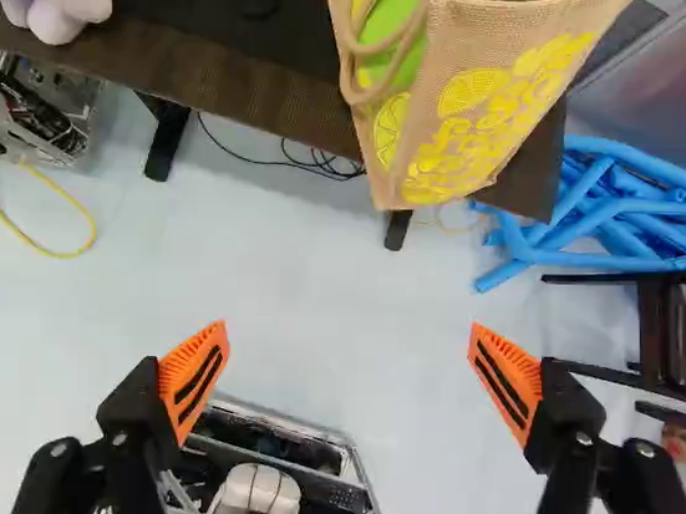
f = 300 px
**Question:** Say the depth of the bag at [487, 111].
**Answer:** 28.3 cm

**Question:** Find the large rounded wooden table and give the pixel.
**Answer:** no large rounded wooden table in view

